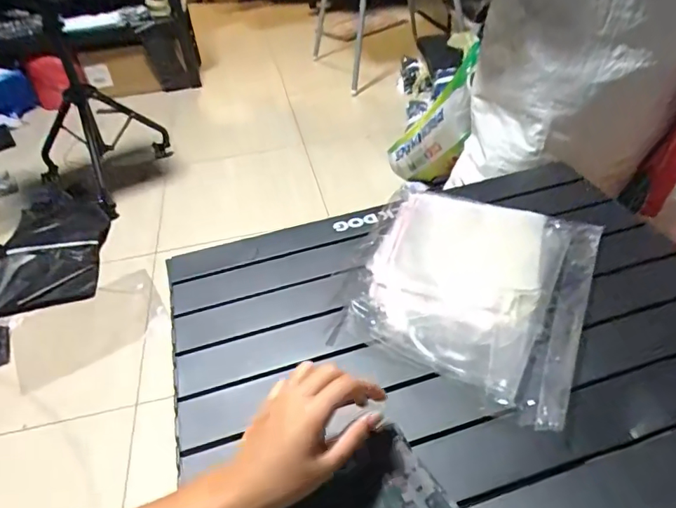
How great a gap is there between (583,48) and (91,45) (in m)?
1.667

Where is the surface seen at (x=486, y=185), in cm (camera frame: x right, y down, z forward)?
(21.6, -10.0, 71.0)

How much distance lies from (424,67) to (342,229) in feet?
5.223

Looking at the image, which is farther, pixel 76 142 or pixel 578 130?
pixel 76 142

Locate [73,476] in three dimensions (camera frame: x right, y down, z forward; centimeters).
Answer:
(-53.6, 44.9, 98.5)

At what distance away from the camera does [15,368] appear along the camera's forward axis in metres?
1.069

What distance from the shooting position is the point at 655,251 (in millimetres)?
576

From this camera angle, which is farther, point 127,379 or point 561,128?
point 127,379

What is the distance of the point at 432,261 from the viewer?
1.859 feet

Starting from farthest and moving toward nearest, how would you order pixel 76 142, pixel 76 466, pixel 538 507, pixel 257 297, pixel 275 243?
pixel 76 142, pixel 76 466, pixel 275 243, pixel 257 297, pixel 538 507

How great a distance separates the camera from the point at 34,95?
6.302ft

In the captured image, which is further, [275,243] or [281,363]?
[275,243]

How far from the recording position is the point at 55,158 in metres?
1.650

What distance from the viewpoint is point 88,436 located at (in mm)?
984

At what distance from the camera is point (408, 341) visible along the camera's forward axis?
0.500 m

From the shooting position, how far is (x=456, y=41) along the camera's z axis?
1772 millimetres

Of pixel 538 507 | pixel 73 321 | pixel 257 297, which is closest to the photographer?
pixel 538 507

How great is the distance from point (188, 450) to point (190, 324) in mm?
161

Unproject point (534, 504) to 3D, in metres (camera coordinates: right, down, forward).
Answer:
(0.151, 0.192, 0.374)

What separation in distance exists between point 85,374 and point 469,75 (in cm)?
103.6

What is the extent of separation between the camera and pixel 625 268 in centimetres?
55.7

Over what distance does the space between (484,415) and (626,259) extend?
0.279 metres

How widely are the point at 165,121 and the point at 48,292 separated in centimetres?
129.5
